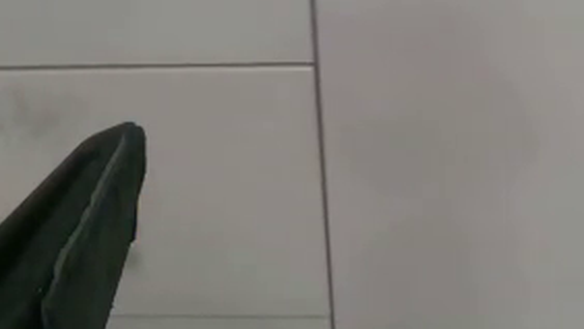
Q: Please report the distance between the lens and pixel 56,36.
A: around 38.5 cm
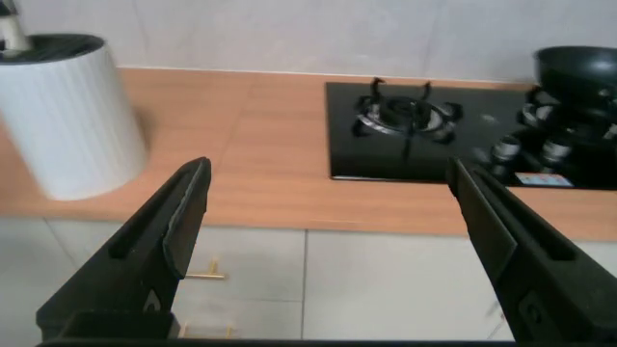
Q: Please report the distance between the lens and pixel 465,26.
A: around 82.5 cm
